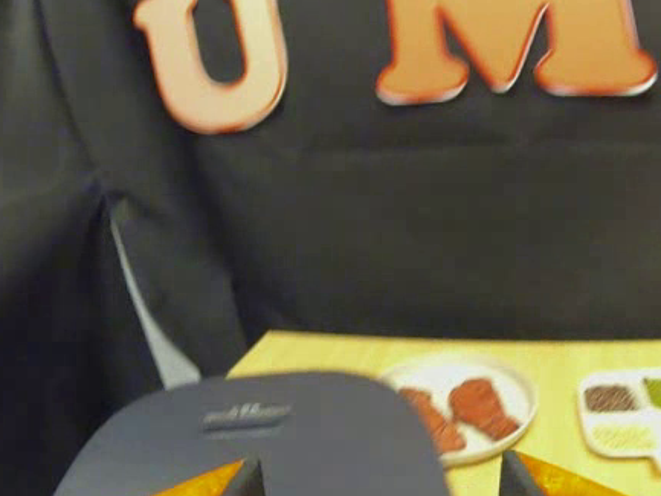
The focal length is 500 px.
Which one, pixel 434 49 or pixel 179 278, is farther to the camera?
pixel 179 278

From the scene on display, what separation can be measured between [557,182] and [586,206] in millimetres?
55

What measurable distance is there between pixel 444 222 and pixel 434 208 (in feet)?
0.090

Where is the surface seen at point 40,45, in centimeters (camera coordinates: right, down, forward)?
(-63.6, -49.7, 83.6)

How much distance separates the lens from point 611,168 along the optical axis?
54.3 centimetres

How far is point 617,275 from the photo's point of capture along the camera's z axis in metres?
0.603

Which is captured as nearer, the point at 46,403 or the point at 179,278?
the point at 46,403

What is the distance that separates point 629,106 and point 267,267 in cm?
67.7

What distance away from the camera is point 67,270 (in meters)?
0.874

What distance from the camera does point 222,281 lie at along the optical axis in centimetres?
106.2

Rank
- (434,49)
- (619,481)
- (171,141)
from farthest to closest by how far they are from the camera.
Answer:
(171,141), (434,49), (619,481)

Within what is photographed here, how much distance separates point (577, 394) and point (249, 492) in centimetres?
48.8

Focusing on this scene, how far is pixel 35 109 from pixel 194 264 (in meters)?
0.521

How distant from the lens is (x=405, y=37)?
23.07 inches

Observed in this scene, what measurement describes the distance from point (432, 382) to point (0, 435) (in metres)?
0.751

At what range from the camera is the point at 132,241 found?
40.60 inches

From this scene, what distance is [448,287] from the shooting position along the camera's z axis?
0.735 meters

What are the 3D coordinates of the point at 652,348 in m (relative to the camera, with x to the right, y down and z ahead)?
(0.443, 0.157, 0.555)

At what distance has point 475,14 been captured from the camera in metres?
0.531

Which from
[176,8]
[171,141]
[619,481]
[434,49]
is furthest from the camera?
[171,141]

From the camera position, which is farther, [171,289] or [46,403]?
[171,289]

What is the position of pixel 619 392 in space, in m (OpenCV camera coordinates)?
(0.330, 0.190, 0.469)

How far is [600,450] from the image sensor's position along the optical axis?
39.0 centimetres
